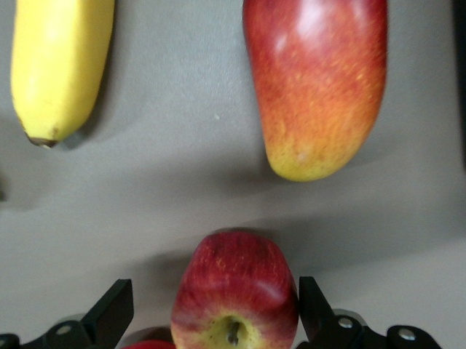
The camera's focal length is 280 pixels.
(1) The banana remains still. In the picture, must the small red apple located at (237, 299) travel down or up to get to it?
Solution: up
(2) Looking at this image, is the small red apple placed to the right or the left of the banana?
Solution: right
